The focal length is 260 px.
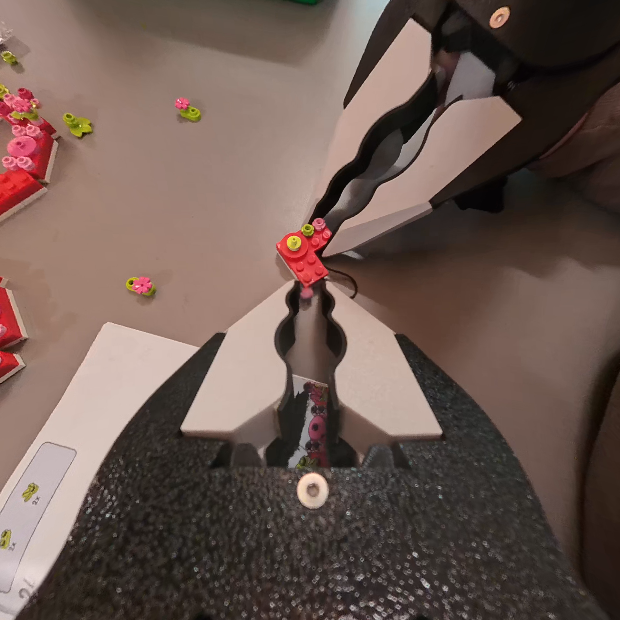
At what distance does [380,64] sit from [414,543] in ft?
0.558

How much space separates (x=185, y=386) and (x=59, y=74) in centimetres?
27.6

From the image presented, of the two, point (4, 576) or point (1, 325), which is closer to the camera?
point (4, 576)

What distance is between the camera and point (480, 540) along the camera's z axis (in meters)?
0.044

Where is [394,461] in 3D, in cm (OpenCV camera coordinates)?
(2.0, 3.6, 6.2)

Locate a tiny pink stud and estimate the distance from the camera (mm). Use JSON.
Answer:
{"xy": [307, 294], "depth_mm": 151}

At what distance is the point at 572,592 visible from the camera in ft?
0.136

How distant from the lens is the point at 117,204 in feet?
0.548

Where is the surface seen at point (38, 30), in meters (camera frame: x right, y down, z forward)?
(-0.215, -0.221, 0.206)

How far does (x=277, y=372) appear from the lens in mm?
80

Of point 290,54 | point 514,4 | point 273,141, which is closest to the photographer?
point 514,4

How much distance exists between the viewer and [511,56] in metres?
0.097

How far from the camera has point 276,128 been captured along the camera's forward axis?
0.626 feet

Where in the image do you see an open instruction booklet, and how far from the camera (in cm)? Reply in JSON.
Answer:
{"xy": [117, 386], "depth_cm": 13.6}

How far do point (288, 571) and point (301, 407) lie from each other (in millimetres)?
97

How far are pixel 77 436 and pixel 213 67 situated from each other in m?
0.267

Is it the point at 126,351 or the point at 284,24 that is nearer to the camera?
the point at 126,351

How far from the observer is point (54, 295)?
0.488 feet

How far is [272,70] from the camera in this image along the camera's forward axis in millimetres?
207
